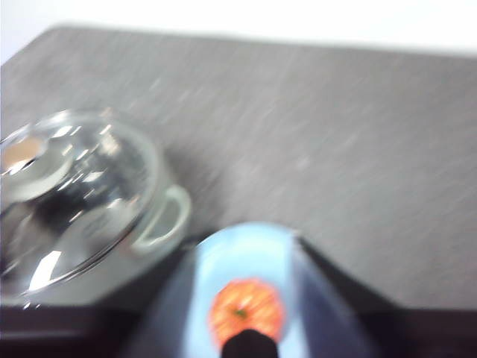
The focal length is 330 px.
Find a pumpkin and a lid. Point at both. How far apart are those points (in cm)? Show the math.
Pumpkin: at (247, 303), depth ~ 34.3 cm
Lid: at (86, 208), depth ~ 47.3 cm
Gap in the image plane ~ 24.0 cm
Depth gap = 47.3 - 34.3 = 13.0 cm
Straight-line distance = sqrt(gap in the image plane**2 + depth gap**2) = sqrt(24.0**2 + 13.0**2) = 27.3 cm
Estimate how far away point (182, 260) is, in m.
0.103
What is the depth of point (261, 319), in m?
0.335
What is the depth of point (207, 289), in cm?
41.3
